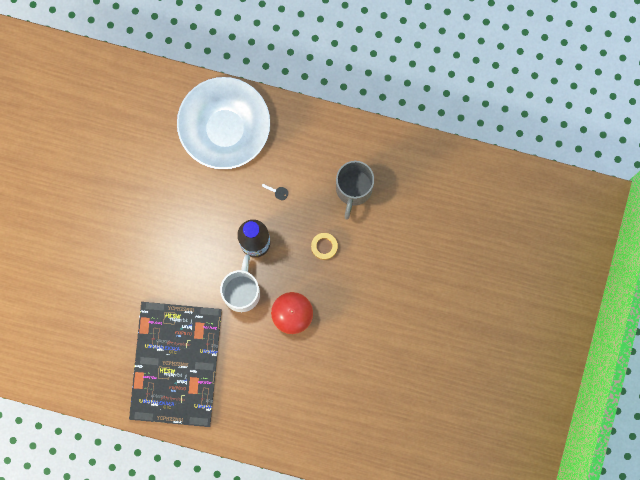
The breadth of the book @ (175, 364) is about 0.16 m.
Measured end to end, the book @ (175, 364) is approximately 0.23 m.
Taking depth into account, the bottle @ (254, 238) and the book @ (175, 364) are 0.34 m apart.
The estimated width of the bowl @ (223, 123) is 0.18 m.
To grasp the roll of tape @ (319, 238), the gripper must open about 0.05 m.
